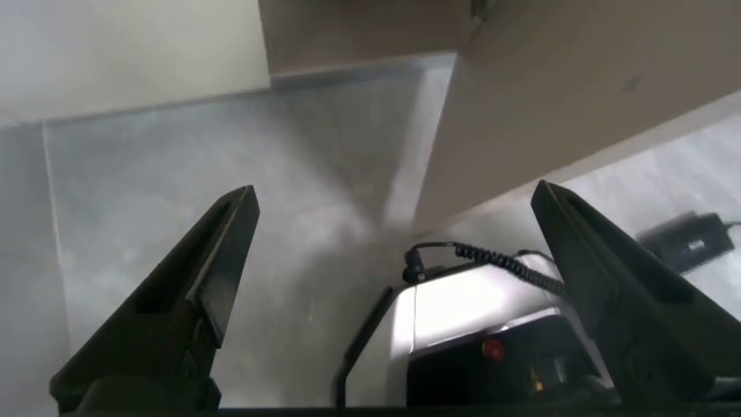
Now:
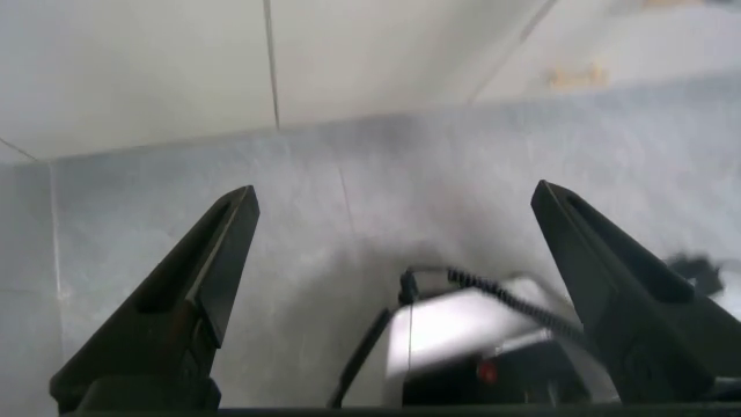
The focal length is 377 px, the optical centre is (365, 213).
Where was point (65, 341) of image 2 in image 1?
[69, 304]
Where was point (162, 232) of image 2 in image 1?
[160, 198]
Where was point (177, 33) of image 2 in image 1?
out of view
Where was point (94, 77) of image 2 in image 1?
[78, 30]
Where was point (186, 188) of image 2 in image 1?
[184, 153]
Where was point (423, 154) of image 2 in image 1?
[425, 119]
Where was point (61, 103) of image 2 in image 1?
[47, 60]
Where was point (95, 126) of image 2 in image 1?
[85, 86]
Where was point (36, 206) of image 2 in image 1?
[32, 171]
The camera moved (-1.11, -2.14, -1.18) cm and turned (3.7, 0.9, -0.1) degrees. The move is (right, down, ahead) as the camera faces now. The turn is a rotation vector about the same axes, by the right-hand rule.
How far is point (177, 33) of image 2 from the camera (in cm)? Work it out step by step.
In image 1: out of view, so can't triangulate
Estimated depth ≈ 43.1 cm
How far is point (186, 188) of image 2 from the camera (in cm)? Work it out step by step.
In image 1: (184, 153)
Lens distortion: small
Corrected for the turn = (184, 153) rotated by (-3.7, -0.9, 0.1) degrees = (178, 177)
Parallax in y = 177 - 188 = -11 px
Pixels from centre = 177 - 213 = -36 px
Depth = (focal length * move down - pixels from centre * move ahead) / parallax = (377 * (-2.14) - (-36) * (-1.18)) / (-11) = (-806.78 - 42.48) / (-11) = -849.26 / (-11) = 77.2 cm
